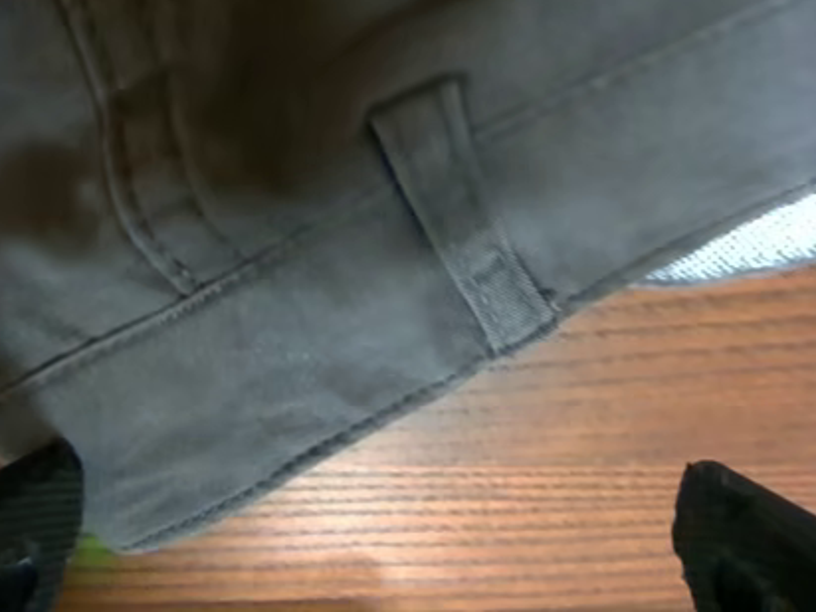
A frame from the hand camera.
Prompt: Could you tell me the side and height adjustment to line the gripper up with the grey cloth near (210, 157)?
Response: left: 27 mm; up: 41 mm

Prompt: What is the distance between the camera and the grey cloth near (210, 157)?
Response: 104 mm

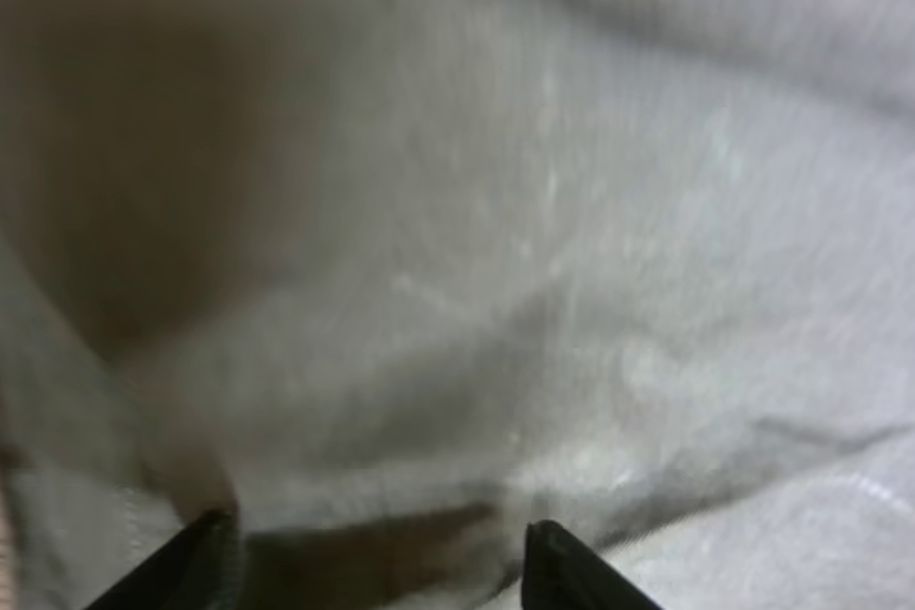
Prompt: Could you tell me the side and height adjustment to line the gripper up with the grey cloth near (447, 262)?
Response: right: 11 mm; up: 38 mm

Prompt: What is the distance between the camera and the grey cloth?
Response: 100 mm

